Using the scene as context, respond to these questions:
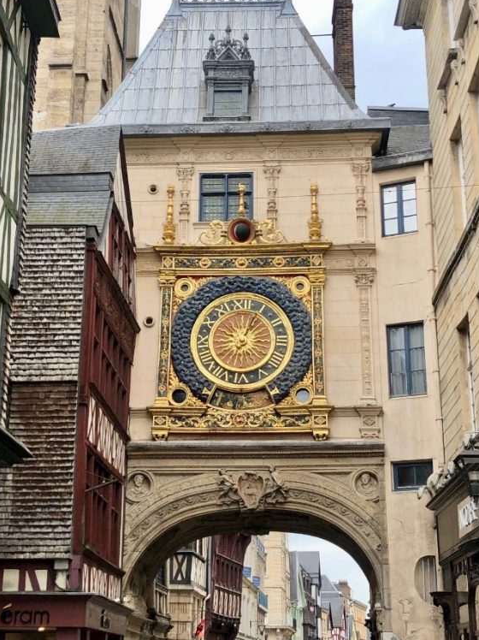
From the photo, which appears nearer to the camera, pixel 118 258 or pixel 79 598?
pixel 79 598

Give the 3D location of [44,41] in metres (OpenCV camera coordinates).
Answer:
(-6.98, -9.99, 36.70)

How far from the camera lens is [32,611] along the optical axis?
1456 cm

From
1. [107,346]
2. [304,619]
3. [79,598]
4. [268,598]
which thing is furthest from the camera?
[304,619]

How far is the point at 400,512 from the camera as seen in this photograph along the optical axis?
20152mm

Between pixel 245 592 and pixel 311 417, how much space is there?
30467 millimetres

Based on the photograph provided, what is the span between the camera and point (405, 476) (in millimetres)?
20483

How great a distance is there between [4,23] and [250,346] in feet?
37.6

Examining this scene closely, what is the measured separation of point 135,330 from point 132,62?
2832cm

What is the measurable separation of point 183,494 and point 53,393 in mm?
5877

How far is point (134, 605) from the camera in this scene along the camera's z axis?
69.5 feet

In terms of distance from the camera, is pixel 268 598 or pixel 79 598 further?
pixel 268 598

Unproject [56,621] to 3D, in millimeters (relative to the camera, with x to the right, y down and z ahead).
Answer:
(-2590, 4276, 14518)

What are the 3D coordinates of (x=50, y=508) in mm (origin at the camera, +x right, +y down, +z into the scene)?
(-2777, 2777, 15066)

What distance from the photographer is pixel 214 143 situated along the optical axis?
2286 cm

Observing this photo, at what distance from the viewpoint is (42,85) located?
36.6 metres

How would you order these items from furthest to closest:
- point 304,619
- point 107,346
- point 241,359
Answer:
point 304,619
point 241,359
point 107,346

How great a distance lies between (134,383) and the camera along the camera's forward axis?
21.4 metres

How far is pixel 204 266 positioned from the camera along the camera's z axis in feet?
72.4

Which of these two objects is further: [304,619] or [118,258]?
[304,619]

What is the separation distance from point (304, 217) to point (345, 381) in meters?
3.73

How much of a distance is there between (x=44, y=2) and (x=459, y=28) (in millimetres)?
6540

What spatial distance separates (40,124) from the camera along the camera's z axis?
3598 centimetres
